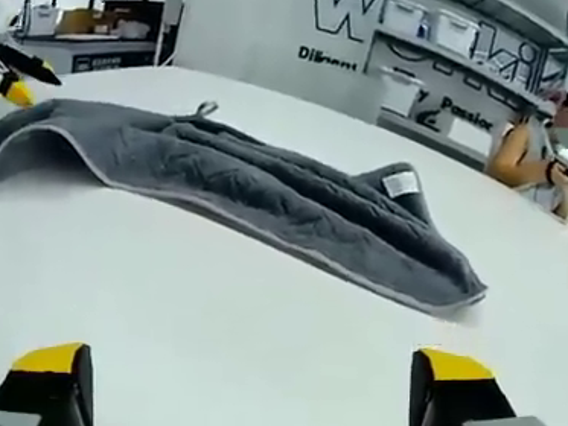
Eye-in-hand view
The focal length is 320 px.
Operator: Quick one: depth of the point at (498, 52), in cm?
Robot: 205.1 cm
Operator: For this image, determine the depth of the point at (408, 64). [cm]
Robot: 218.8 cm
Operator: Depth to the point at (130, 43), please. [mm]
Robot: 2074 mm
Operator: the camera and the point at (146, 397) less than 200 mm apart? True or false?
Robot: True
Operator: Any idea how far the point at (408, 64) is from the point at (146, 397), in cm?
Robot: 262.6 cm
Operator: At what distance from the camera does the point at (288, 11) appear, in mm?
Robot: 2273 mm
